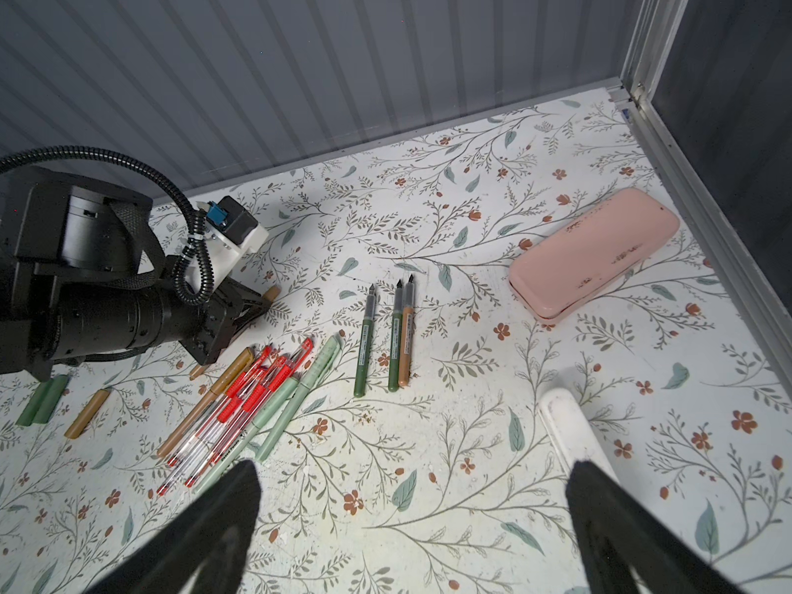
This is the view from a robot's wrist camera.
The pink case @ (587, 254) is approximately 7.0 cm in width.
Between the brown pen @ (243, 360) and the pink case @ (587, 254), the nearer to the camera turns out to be the pink case.
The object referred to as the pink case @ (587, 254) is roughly 16.7 cm long.
